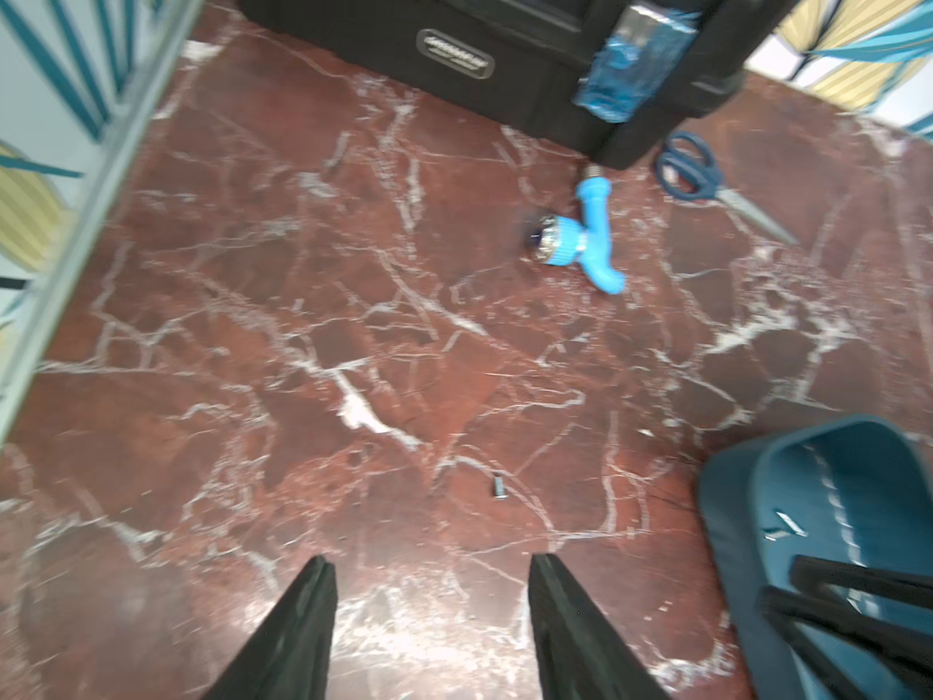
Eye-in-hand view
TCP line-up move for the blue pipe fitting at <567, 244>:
Right: 0.111 metres; up: 0.015 metres.
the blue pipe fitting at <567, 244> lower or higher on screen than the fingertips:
Higher.
